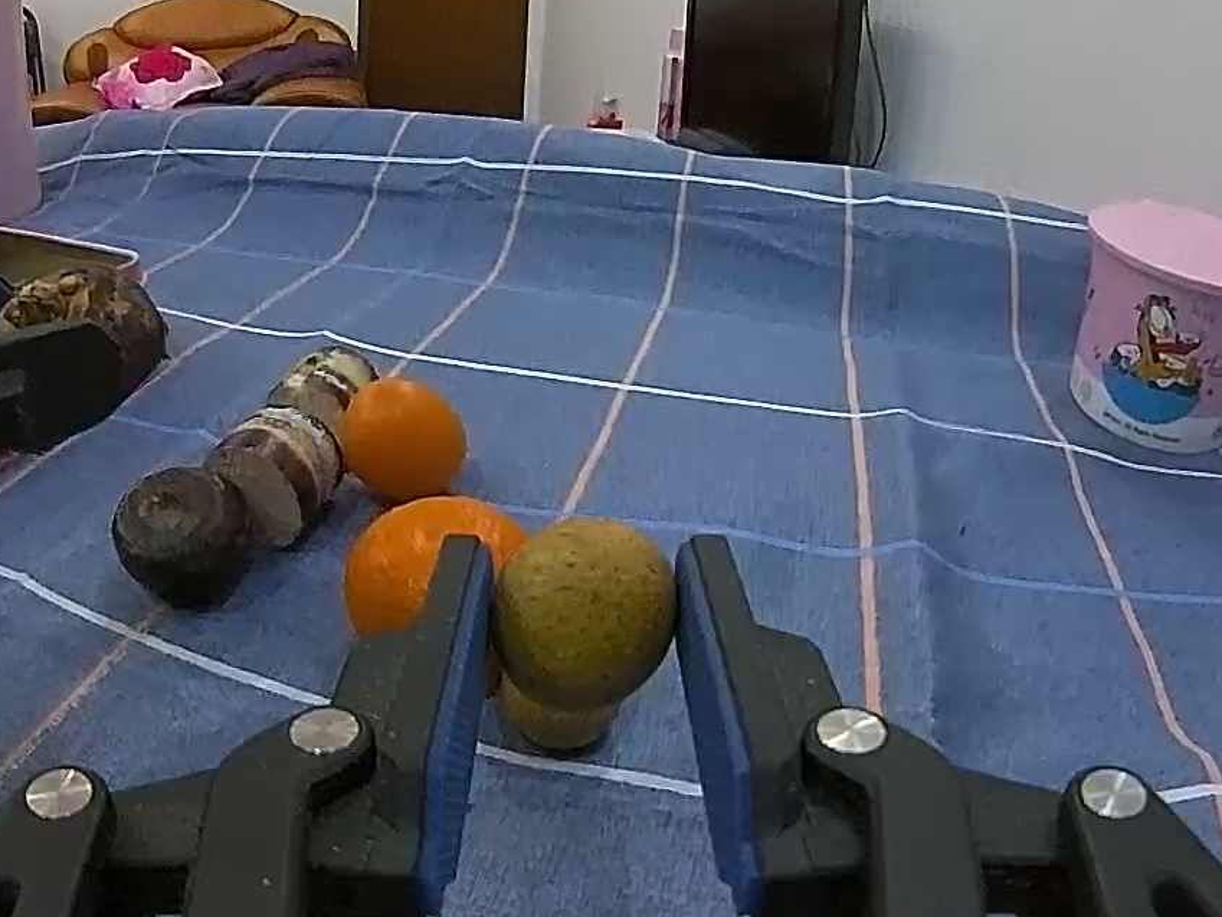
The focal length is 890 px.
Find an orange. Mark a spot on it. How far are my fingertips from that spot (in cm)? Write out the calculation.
Where the fingertips would meet: at (583, 575), depth ≈ 12.9 cm
Orange: at (386, 577), depth ≈ 18.4 cm
Forward = object depth - fingertip depth = 18.4 - 12.9 = 5.5 cm
Right of the fingertips ≈ -4.2 cm
Down from the fingertips ≈ 1.7 cm
Straight-line distance = sqrt(forward^2 + right^2 + down^2) = sqrt(5.5^2 + (-4.2)^2 + 1.7^2) = 7.1 cm
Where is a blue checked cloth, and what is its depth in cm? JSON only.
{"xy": [969, 552], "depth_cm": 24.5}
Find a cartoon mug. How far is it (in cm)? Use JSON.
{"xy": [1185, 298], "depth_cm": 28.7}
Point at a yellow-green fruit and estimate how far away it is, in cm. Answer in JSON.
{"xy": [585, 603], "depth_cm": 10.9}
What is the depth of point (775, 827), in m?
0.070
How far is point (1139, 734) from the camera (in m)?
0.169
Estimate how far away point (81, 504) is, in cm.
24.0
